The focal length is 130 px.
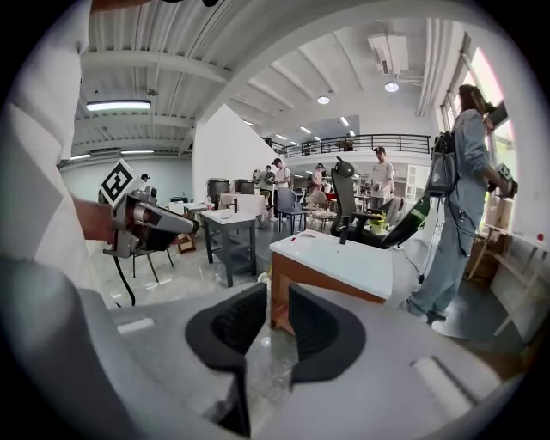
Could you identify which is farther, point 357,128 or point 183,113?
point 357,128

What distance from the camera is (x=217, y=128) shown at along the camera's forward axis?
309.0 centimetres

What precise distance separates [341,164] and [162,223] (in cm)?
135.4

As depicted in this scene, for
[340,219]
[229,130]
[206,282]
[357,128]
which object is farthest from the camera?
[357,128]

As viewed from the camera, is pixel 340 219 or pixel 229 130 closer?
pixel 340 219

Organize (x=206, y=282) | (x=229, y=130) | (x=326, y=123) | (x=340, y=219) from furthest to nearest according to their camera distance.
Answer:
(x=326, y=123) > (x=229, y=130) > (x=206, y=282) > (x=340, y=219)

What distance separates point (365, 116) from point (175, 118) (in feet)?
24.31

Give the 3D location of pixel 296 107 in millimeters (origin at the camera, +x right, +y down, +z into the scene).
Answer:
(1169, -6305, 5948)

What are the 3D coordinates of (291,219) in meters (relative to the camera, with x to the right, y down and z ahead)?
(0.252, 0.008, 2.086)

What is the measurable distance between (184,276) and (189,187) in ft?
15.83

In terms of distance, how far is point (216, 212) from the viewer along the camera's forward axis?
163.8 centimetres

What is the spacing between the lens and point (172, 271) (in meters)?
1.47

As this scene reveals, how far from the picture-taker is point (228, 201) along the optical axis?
2370 millimetres

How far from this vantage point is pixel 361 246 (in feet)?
2.36

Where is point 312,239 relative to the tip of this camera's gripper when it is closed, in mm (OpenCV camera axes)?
(247, 82, 730)

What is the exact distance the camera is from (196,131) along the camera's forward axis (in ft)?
7.54

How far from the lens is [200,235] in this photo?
2.82m

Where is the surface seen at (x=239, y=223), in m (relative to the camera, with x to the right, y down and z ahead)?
(-0.386, 0.050, 1.324)

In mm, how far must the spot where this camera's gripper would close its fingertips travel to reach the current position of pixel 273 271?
686

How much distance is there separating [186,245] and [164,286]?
0.99 meters

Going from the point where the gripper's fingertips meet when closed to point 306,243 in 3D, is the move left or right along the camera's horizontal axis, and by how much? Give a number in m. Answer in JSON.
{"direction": "right", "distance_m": 0.190}

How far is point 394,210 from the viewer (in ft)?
4.12

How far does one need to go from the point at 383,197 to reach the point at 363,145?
503.3 centimetres

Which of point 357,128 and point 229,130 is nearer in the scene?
point 229,130

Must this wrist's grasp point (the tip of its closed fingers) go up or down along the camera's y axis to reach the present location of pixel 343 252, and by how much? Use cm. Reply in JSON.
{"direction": "down", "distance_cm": 13.1}

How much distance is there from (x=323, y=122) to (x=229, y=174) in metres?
6.10

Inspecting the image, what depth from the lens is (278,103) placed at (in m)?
5.45
